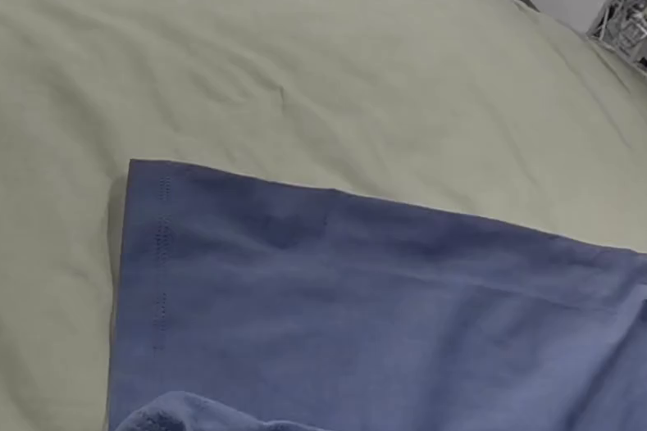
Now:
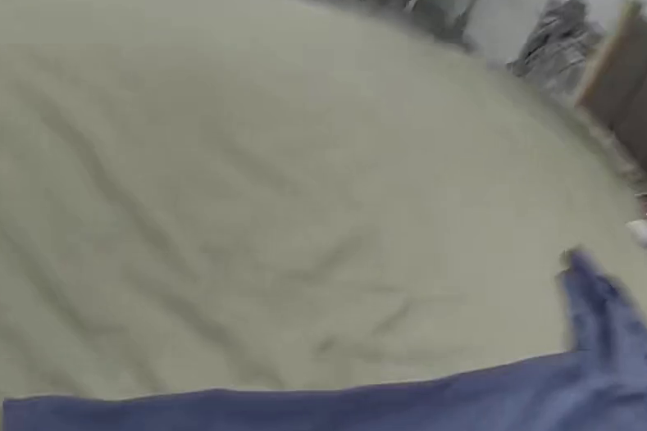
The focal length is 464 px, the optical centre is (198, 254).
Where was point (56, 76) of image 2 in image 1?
[69, 31]
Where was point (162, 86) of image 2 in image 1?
[214, 44]
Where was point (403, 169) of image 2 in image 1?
[525, 171]
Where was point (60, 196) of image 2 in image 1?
[54, 215]
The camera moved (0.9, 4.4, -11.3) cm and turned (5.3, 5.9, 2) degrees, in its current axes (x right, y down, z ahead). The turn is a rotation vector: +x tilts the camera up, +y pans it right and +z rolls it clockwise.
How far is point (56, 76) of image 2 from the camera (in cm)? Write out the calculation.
Same point in image 1: (69, 31)
Lens distortion: too large to triangulate
Estimated depth ~ 42.0 cm
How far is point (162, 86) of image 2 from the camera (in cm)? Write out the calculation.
Same point in image 1: (214, 44)
Lens distortion: too large to triangulate
Estimated depth ~ 44.2 cm
